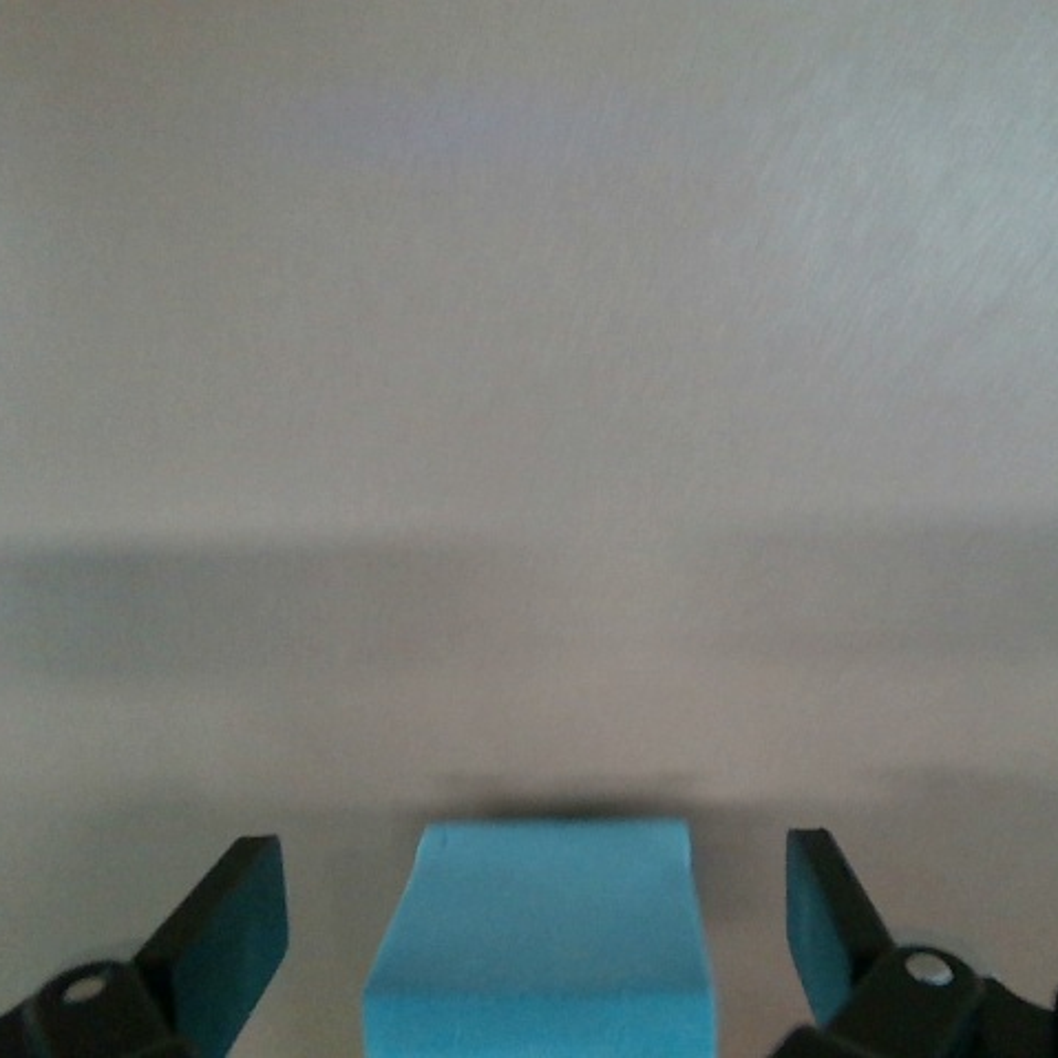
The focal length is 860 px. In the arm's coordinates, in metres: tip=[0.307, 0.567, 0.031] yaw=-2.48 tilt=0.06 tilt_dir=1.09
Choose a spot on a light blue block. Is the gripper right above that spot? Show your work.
Light blue block: pixel (540, 937)
Going straight down, the gripper lands at: (555, 766)
Error right in the picture ≈ 0.001 m
Error up in the picture ≈ -0.012 m
Picture right, in the arm's axes = (cos(yaw), sin(yaw)) = (cos(-2.48), sin(-2.48)) = (-0.789, -0.614)
Picture up, in the arm's axes = (-sin(yaw), cos(yaw)) = (0.614, -0.789)
Move = error right * picture right + error up * picture up = 0.001 * (-0.789, -0.614) + (-0.012) * (0.614, -0.789) = (-0.008, 0.009) m
Target = tip + move = (0.307, 0.567) + (-0.008, 0.009) = (0.299, 0.576) m
Length of the move = sqrt((-0.008)^2 + 0.009^2) = 0.012 m
Lined up (within 0.02 m)? 0.012 < 0.02, so yes
